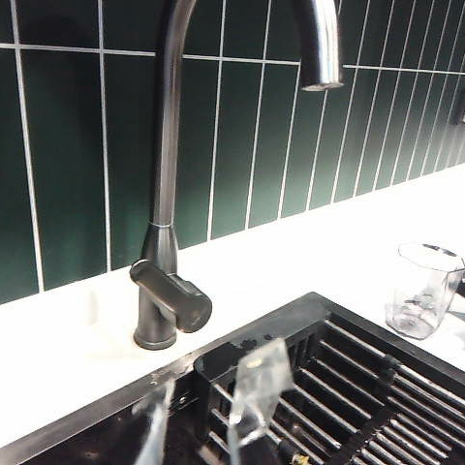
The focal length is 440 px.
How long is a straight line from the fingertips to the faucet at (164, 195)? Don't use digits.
thirty-four centimetres
